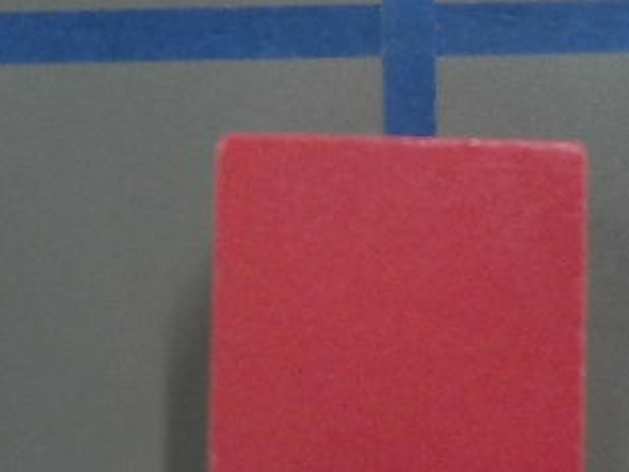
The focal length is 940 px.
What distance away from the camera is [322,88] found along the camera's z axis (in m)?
0.18

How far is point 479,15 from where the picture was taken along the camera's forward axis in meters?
0.18

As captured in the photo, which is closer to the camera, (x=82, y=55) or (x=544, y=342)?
(x=544, y=342)

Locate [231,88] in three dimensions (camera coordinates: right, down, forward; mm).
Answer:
(-16, -28, 181)

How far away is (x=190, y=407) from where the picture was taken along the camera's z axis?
18.2 centimetres

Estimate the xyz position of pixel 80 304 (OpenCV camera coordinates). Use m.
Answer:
(-0.045, 0.013, 0.184)

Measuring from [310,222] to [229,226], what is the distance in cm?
1.1

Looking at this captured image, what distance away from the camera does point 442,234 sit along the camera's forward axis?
13.0 cm

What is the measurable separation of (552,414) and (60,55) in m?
0.12

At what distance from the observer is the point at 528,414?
0.13 metres

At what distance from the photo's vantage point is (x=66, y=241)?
7.25 inches

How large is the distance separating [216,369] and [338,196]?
1.16 inches

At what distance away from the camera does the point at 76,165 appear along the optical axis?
0.18 metres

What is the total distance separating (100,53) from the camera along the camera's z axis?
184 millimetres

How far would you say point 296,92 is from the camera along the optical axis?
180mm

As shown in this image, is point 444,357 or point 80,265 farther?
point 80,265

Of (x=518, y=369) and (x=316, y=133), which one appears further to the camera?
(x=316, y=133)

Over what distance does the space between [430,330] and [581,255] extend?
2.3 centimetres

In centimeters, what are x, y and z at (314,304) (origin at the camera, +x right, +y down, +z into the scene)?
(0.0, 0.9, 13.1)

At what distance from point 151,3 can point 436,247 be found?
8.6cm

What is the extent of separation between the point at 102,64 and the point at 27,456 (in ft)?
0.26
